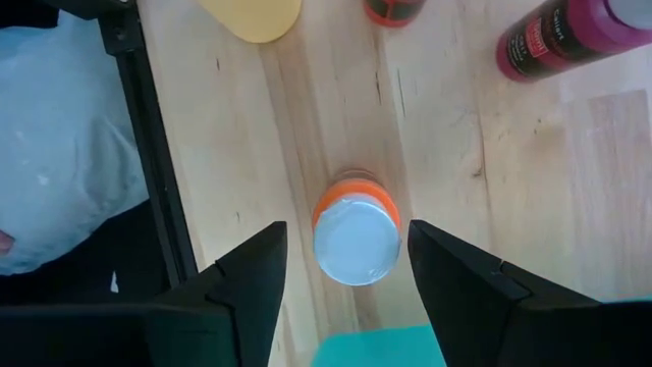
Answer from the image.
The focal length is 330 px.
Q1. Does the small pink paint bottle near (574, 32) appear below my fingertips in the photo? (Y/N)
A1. N

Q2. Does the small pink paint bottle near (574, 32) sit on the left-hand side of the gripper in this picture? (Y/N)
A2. N

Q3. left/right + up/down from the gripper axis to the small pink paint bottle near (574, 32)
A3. 8.1 cm right, 6.5 cm up

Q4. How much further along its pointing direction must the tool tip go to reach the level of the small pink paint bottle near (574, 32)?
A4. 3.7 cm

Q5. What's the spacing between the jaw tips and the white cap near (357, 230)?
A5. 0.4 cm

